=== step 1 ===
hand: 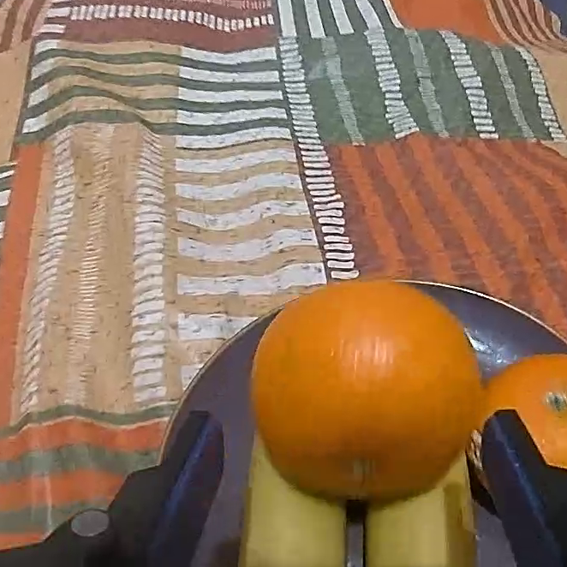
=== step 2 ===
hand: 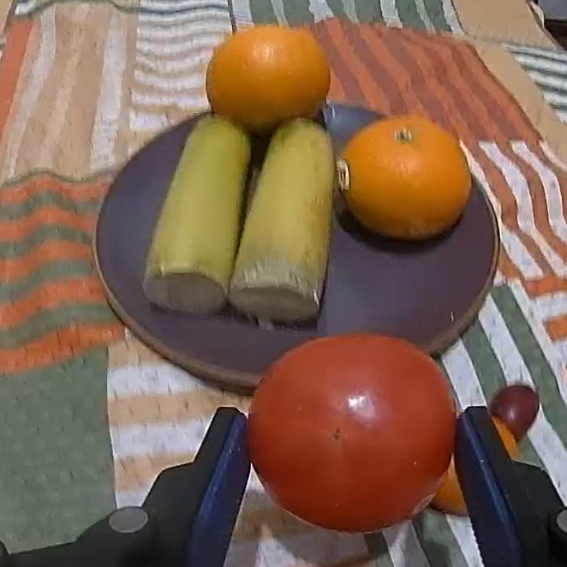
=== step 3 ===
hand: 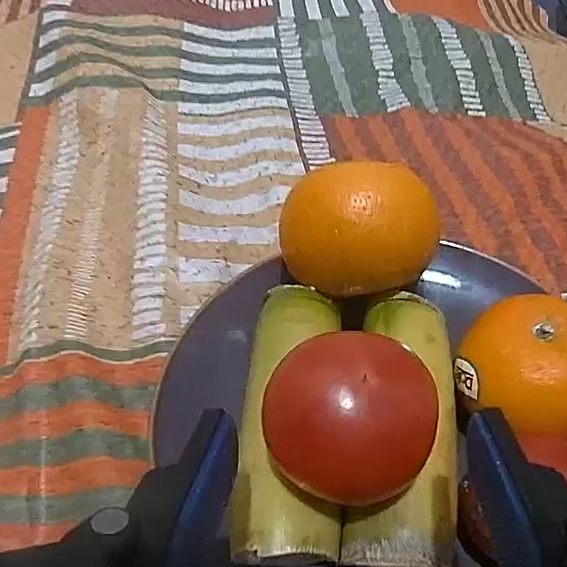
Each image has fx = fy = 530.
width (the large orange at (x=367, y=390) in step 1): 6.6cm
